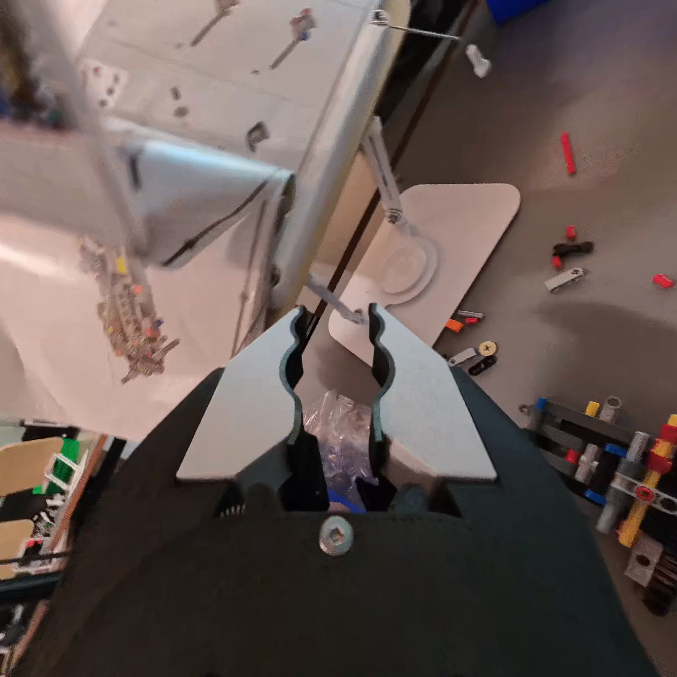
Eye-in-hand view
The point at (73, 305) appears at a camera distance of 185 mm.
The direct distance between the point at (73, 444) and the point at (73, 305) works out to 2260 mm.
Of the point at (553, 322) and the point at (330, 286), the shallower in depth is the point at (553, 322).
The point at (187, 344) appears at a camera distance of 181 mm.
